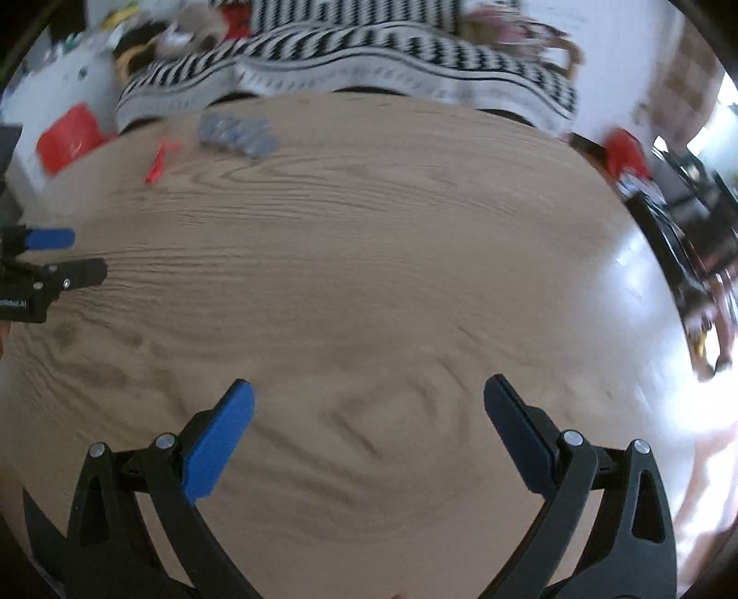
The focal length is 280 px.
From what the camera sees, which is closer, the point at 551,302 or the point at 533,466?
the point at 533,466

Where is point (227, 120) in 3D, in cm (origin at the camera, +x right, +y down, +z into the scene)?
(-14.9, -19.0, 22.1)

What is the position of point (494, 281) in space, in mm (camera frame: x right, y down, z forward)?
(80, -14, 173)

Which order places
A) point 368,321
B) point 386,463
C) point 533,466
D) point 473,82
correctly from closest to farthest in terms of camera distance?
point 533,466 → point 386,463 → point 368,321 → point 473,82

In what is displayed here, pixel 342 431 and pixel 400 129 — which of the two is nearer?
pixel 342 431

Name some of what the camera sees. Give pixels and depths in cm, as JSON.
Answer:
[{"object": "packet", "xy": [238, 132], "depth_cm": 21.9}, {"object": "red strip", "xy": [159, 161], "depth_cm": 23.7}]

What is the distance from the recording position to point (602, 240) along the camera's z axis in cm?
20.9

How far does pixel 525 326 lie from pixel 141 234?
0.306m

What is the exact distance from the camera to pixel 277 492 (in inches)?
4.26

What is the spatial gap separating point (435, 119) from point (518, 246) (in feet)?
0.681

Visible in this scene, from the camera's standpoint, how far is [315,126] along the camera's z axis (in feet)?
0.864

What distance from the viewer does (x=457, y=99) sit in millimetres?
634

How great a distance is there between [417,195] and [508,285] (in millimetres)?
98

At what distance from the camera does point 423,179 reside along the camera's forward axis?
22.0 cm

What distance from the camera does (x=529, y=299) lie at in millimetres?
168

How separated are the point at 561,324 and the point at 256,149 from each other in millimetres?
290

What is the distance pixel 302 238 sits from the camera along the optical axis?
0.181 m

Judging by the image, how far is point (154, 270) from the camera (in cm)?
16.4
